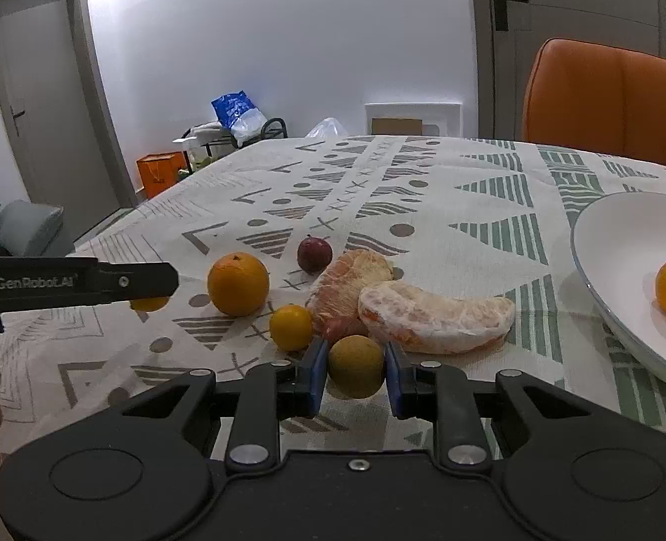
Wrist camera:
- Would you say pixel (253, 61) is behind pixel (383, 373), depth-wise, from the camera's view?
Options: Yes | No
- Yes
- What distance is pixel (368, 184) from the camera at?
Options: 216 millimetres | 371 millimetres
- 371 millimetres
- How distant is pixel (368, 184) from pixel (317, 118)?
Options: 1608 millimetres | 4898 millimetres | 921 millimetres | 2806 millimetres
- 1608 millimetres
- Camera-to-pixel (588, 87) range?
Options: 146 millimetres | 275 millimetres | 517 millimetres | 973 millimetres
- 517 millimetres
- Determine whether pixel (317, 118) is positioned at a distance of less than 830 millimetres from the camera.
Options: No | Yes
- No
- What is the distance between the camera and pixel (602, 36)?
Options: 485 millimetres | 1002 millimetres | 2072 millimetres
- 1002 millimetres
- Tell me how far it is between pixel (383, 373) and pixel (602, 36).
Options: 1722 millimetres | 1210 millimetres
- 1722 millimetres
